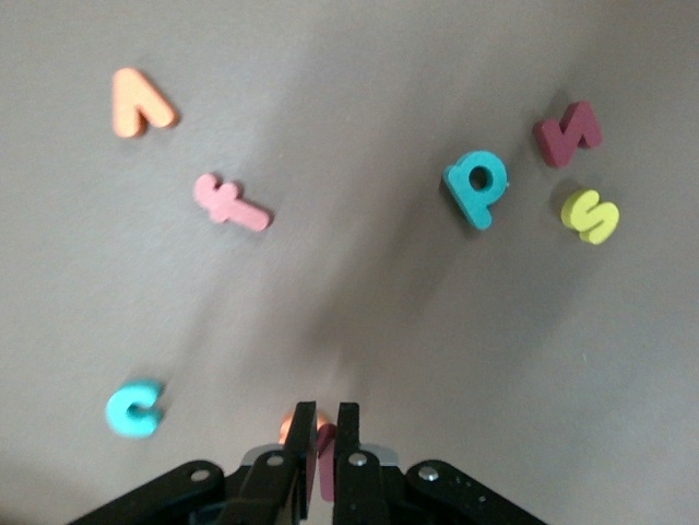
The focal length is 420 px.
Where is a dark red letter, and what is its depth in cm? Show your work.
Pixel: (568, 132)
Opposite edges: (539, 150), (597, 119)
Apparent size = √((597 − 539)² + (150 − 119)²) = 66 px
Actual size ≈ 2.7 cm
Depth = focal length × actual size / apparent size = 420 × 2.7 / 66 = 17.2 cm
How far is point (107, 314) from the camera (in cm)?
18.8
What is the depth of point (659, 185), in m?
0.201
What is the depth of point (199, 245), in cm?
18.6
